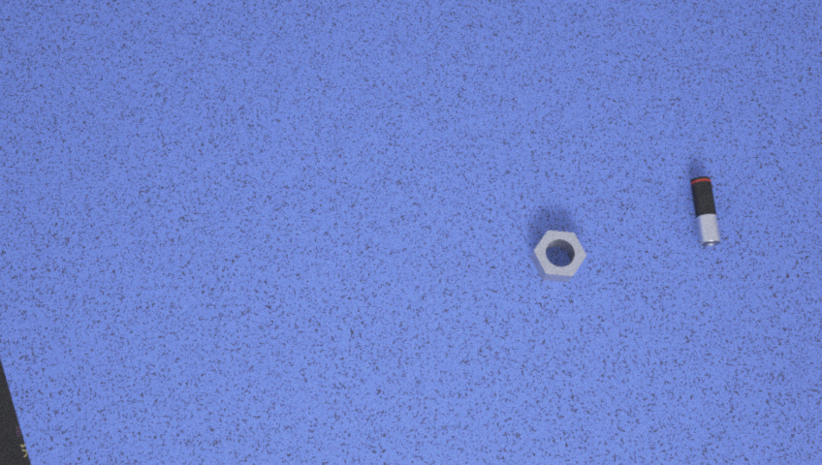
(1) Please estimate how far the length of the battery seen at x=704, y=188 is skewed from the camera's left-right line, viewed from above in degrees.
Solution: 89 deg.
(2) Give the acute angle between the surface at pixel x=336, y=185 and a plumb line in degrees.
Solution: 90 deg.
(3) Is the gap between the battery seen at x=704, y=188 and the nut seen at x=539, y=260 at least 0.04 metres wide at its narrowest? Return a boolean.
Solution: True
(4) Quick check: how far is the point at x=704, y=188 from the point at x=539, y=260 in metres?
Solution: 0.13 metres.
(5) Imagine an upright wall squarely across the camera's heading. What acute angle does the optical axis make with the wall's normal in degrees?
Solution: 71 deg.
